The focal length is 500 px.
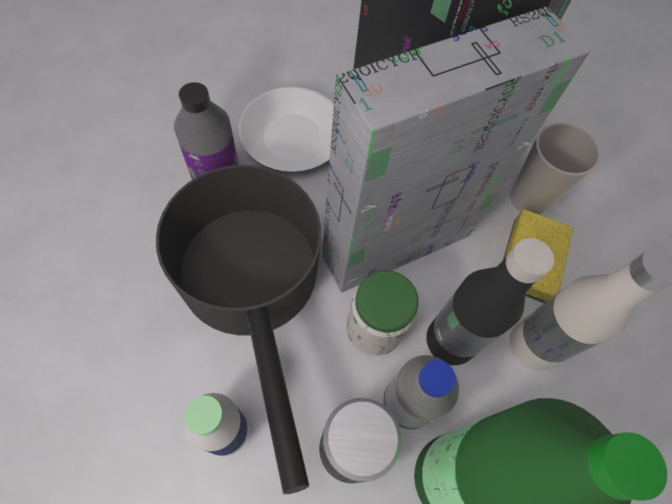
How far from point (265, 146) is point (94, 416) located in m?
0.39

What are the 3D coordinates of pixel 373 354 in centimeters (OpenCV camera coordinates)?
(4.2, 11.5, 56.1)

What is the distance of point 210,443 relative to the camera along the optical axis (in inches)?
16.73

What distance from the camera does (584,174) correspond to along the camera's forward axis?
55.9 cm

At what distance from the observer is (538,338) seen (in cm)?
51.8

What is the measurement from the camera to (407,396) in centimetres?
45.4

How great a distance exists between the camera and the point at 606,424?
0.55 metres

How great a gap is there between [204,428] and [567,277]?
46.7 centimetres

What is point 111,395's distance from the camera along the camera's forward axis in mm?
534

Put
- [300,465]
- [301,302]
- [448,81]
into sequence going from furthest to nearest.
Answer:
[301,302] > [300,465] > [448,81]

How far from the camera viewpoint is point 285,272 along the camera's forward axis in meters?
0.60

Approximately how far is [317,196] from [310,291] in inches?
5.68

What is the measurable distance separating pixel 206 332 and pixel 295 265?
0.13 meters

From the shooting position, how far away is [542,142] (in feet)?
2.00

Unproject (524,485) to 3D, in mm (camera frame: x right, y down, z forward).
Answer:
(107, 133, 286)

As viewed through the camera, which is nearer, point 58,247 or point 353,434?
point 353,434

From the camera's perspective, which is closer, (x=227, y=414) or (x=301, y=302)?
(x=227, y=414)

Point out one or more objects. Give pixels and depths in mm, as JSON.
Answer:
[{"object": "cup", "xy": [563, 154], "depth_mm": 623}, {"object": "bottle", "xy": [487, 303], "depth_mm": 428}, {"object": "pot", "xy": [243, 264], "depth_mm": 604}, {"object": "plate", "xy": [288, 128], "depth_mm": 695}]
